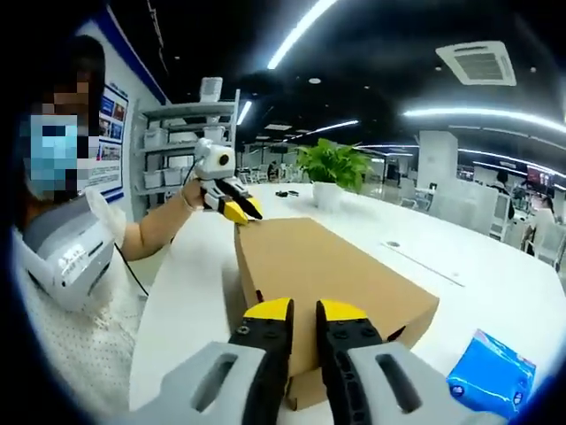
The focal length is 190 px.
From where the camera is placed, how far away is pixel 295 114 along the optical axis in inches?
182.21

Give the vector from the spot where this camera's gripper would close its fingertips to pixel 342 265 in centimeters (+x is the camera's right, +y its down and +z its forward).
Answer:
(3.7, -0.2, 6.6)

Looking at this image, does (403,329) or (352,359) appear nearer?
(352,359)

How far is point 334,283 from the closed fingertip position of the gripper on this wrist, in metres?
0.039

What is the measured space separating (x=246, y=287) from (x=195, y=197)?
0.250 metres

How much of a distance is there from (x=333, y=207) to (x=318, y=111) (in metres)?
4.327

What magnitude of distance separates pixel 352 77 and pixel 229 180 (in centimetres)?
328.9

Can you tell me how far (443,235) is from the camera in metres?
0.571

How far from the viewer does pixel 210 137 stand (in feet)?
7.234

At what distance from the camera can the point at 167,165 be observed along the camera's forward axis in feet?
10.922

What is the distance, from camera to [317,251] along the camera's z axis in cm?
22.8

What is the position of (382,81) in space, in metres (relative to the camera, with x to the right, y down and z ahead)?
(1.441, -2.317, 2.320)

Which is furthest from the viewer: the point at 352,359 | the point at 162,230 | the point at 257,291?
the point at 162,230

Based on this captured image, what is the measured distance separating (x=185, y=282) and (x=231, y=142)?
7.316 feet

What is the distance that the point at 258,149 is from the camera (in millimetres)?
5552

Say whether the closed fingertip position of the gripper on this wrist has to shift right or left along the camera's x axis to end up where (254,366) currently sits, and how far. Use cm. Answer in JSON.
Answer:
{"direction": "left", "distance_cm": 2.7}

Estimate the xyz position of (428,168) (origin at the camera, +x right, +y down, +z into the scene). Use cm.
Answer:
(383.1, -139.6, 437.5)

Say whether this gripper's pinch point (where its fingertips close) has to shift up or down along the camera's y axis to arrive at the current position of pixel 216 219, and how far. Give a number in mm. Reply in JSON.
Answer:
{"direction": "up", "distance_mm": 44}

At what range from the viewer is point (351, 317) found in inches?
3.36

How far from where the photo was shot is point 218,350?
53mm

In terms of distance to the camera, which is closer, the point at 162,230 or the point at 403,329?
the point at 403,329

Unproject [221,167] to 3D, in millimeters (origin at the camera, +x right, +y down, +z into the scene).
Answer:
(-149, -94, 330)

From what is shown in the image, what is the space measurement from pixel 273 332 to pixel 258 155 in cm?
601.2

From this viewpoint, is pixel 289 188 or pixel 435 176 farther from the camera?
pixel 435 176

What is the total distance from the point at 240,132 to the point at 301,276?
602.5 centimetres

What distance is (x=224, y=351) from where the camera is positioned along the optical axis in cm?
5.2

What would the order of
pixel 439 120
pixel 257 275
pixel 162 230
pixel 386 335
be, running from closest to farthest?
pixel 386 335 → pixel 257 275 → pixel 162 230 → pixel 439 120
